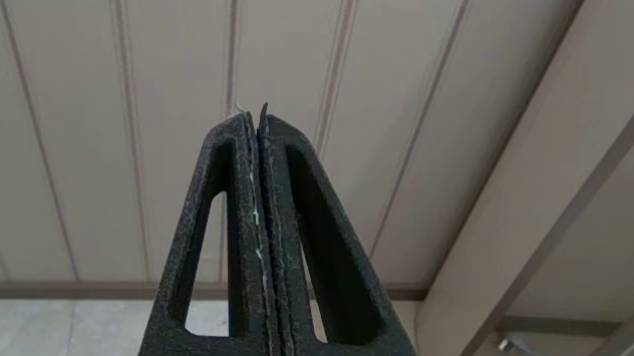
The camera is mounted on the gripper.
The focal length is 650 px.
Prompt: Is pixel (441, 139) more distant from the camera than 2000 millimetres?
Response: No.

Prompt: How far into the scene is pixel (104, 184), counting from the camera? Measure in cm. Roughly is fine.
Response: Around 84 centimetres.

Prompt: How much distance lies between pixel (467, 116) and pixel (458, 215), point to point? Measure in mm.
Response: Around 204 millimetres.

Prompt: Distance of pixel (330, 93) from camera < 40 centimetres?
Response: No.

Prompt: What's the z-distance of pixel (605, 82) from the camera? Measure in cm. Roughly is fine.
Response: Around 63 centimetres.

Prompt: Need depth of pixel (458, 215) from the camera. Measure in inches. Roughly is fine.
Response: Around 39 inches.

